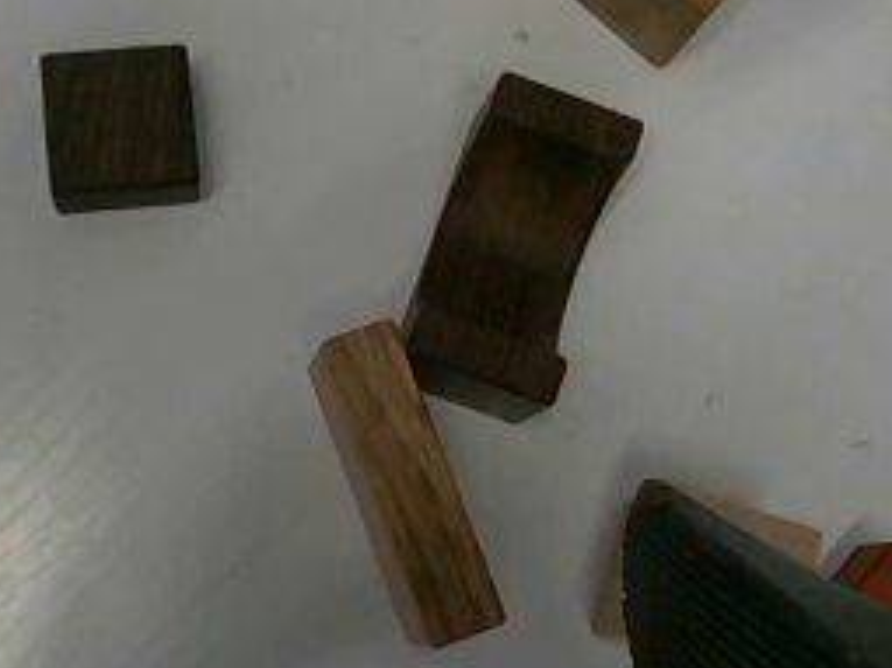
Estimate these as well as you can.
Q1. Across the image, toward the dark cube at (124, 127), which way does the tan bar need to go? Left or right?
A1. left

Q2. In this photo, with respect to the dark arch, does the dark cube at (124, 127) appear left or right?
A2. left

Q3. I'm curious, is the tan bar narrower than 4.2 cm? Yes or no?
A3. yes

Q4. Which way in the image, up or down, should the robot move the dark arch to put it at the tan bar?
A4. down

